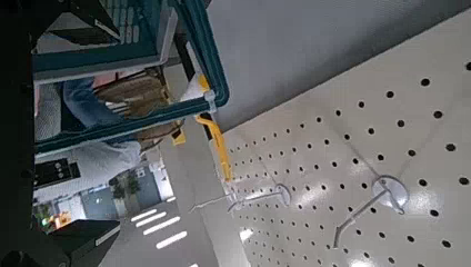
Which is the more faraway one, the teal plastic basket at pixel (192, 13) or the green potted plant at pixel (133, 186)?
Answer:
the green potted plant
